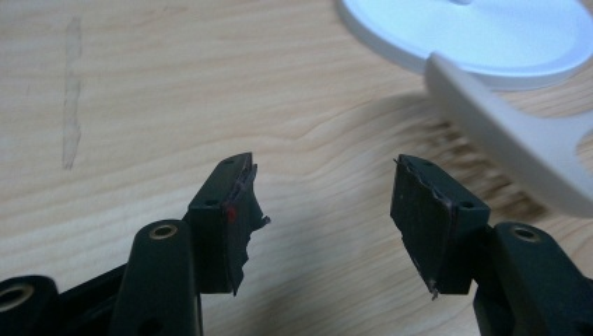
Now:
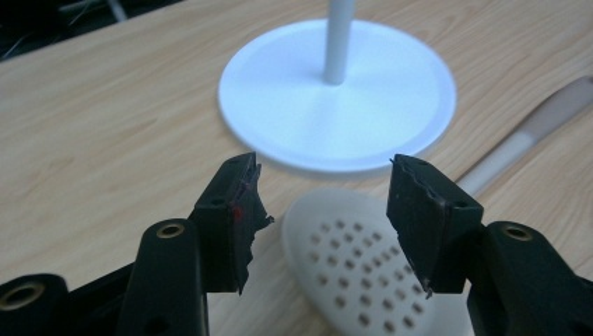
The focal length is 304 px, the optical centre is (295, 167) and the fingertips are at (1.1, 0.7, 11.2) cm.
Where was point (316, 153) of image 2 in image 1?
[437, 51]
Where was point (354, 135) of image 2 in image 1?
[477, 47]
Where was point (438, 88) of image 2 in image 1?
[576, 29]
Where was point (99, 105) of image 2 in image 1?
out of view
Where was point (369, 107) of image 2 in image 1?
[496, 29]
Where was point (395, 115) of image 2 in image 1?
[523, 41]
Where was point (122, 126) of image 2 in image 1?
out of view
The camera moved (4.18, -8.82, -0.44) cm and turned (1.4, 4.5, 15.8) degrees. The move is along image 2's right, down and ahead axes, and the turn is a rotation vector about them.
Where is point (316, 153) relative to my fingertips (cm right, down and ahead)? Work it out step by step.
In image 1: (437, 51)
Lens distortion: small
Without the rotation = (437, 51) rotated by (-1.4, -4.5, -15.8) degrees = (374, 33)
Shift in y = 33 - 153 = -120 px
Pixels from centre = 33 - 167 = -134 px
Depth = (focal length × move down - pixels from centre × move ahead) / shift = (304 × (-8.82) - (-134) × (-0.44)) / (-120) = (-2681.28 - 58.96) / (-120) = -2740.24 / (-120) = 22.8 cm
Right of the camera = (x - centre x) × depth / focal length = (316 - 295) × 22.8 / 304 = 1.6 cm
Down from the camera = (y - centre y) × depth / focal length = (153 - 167) × 22.8 / 304 = -1.1 cm
Offset = (right, down, depth) - fingertips = (1.6, -1.1, 22.8) - (1.1, 0.7, 11.2) = (0.5, -1.8, 11.6) cm
Between the fingers? no
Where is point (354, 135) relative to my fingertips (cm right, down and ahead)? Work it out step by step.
In image 1: (477, 47)
Lens distortion: small
Without the rotation = (477, 47) rotated by (-1.4, -4.5, -15.8) degrees = (409, 20)
Shift in y = 20 - 135 = -115 px
Pixels from centre = 20 - 167 = -147 px
Depth = (focal length × move down - pixels from centre × move ahead) / shift = (304 × (-8.82) - (-147) × (-0.44)) / (-115) = (-2681.28 - 64.68) / (-115) = -2745.96 / (-115) = 23.9 cm
Right of the camera = (x - centre x) × depth / focal length = (354 - 295) × 23.9 / 304 = 4.6 cm
Down from the camera = (y - centre y) × depth / focal length = (135 - 167) × 23.9 / 304 = -2.5 cm
Offset = (right, down, depth) - fingertips = (4.6, -2.5, 23.9) - (1.1, 0.7, 11.2) = (3.5, -3.2, 12.7) cm
Between the fingers? no
